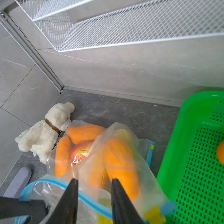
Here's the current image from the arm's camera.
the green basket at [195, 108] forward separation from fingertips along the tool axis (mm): 233
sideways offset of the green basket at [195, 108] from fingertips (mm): 255 right
